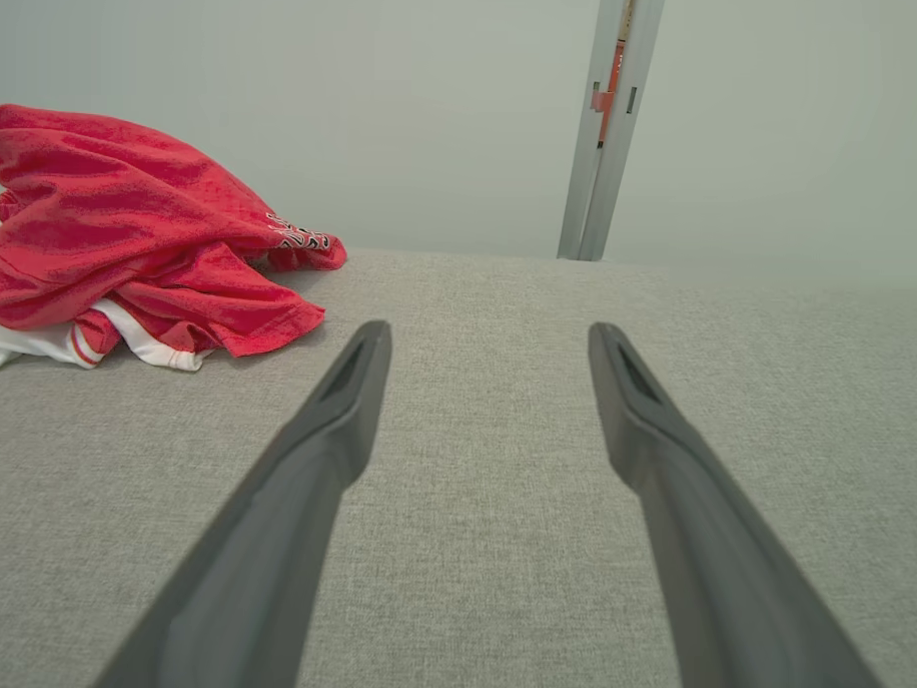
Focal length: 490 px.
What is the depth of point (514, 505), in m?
0.225
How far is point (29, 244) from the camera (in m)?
0.268
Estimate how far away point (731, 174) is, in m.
0.735
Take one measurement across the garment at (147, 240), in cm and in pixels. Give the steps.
Actual size ≈ 14.4 cm
Endpoints: (134, 352), (161, 133)
Size in pixels = √((161 − 134)² + (352 − 133)²) = 221 px
